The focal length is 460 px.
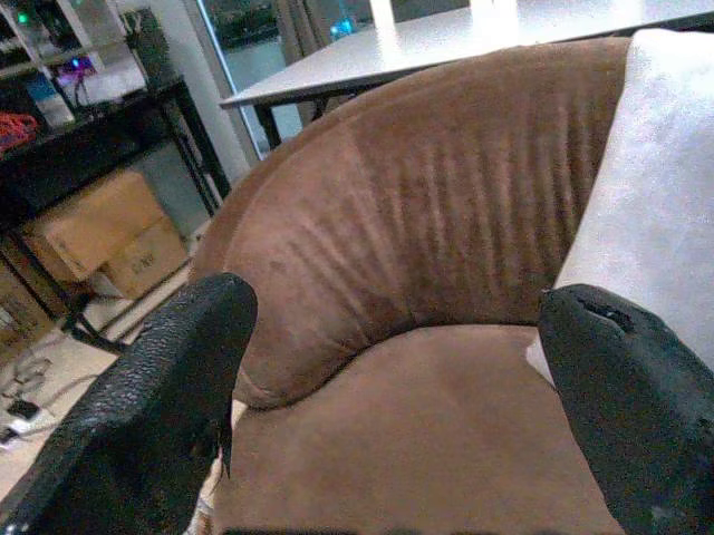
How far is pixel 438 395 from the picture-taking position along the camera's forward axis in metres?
0.61

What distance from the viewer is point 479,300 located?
2.309 ft

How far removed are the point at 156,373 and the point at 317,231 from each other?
1.983 feet

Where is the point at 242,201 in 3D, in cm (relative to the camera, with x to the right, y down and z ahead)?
(-17.2, -9.4, 65.2)

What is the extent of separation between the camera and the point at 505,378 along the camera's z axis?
0.61m

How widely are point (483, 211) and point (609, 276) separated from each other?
231 mm

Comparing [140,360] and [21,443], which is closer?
[140,360]

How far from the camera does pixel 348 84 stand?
33.76 inches

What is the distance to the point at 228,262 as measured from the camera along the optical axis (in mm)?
612

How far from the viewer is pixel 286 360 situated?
64.3 cm

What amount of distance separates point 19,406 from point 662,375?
1.71 metres

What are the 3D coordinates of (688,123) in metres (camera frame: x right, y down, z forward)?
(0.273, -0.120, 0.382)

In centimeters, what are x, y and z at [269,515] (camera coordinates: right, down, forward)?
(-11.2, 29.8, 54.3)

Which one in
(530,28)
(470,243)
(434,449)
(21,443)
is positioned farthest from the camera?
(21,443)

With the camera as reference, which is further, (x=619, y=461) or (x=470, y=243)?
(x=470, y=243)

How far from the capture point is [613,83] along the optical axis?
0.57m

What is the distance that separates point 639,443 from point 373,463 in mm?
528

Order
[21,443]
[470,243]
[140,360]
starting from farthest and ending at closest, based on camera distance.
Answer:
[21,443], [470,243], [140,360]

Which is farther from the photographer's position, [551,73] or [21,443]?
[21,443]

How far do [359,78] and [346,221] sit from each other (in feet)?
1.07

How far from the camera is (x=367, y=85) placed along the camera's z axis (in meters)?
0.85

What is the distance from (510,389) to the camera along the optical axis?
59.2 centimetres

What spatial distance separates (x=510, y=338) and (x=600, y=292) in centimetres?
62.2
